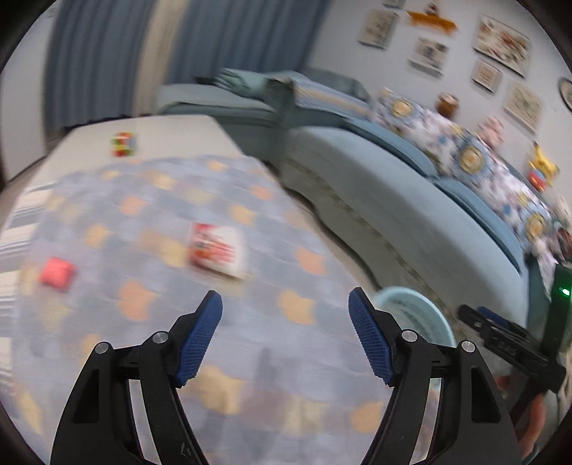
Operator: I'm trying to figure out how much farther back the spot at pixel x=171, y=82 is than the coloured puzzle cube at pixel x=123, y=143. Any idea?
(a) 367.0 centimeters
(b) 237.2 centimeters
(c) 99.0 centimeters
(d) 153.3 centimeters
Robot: (c)
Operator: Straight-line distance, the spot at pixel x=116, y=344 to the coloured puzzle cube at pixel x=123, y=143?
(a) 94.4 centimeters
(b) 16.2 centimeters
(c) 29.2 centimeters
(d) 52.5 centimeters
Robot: (d)
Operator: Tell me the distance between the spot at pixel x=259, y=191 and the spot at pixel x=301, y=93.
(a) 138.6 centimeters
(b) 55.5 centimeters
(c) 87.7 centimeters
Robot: (c)
